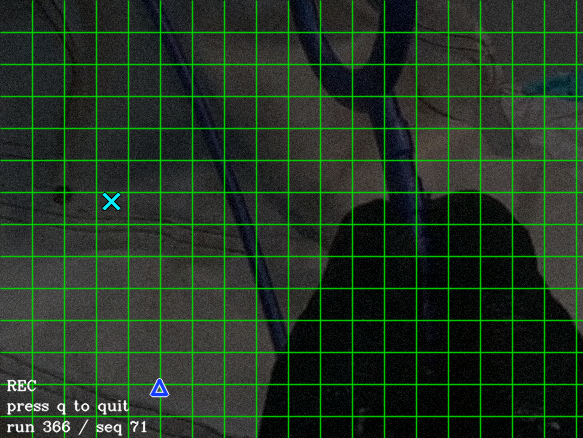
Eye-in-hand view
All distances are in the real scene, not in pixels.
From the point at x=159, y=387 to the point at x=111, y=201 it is 76 millimetres.
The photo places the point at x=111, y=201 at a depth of 251 millimetres.
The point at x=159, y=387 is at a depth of 230 millimetres.
